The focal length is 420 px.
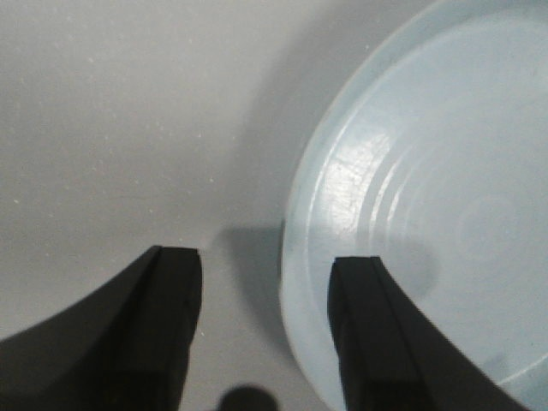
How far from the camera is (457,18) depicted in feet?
0.479

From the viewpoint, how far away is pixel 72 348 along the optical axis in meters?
0.069

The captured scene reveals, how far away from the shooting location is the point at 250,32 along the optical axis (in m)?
0.134

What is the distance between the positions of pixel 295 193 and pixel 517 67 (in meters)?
0.095

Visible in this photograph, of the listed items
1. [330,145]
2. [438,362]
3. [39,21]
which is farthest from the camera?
[330,145]

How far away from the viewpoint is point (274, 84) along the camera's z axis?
0.139 metres

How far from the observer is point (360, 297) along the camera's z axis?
0.095 meters

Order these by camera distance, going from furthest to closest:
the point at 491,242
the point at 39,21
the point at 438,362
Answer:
1. the point at 491,242
2. the point at 39,21
3. the point at 438,362

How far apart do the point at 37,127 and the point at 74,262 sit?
1.76 inches

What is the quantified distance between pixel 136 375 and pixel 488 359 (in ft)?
0.553

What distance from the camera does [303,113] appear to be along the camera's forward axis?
143 millimetres

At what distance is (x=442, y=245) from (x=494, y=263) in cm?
2.7

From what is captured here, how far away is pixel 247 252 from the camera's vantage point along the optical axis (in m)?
0.151

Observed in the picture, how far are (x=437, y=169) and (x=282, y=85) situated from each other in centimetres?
6.7

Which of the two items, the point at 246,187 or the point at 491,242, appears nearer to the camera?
the point at 246,187

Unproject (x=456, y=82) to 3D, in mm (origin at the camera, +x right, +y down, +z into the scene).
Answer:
(65, -37, 152)

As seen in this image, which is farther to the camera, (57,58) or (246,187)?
(246,187)

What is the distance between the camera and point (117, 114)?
132 millimetres

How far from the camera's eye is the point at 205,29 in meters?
0.131

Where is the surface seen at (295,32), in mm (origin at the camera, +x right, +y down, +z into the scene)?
(7, -50, 136)

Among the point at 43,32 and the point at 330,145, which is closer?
the point at 43,32

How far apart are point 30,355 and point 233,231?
0.086 meters

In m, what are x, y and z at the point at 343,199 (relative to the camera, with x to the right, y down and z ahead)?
(0.025, 0.005, 0.153)
